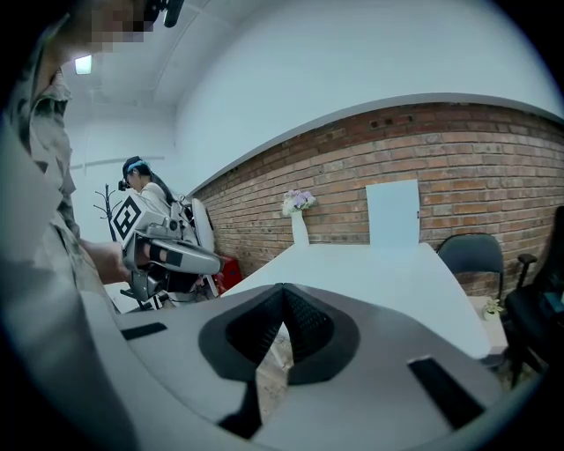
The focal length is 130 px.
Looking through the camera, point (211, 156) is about 1.12 m away.
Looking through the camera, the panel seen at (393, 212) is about 0.53 m away.
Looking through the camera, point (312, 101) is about 0.54 m away.
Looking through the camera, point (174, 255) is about 0.15 m away.
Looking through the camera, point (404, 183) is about 0.47 m away.
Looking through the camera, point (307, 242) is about 0.85 m away.
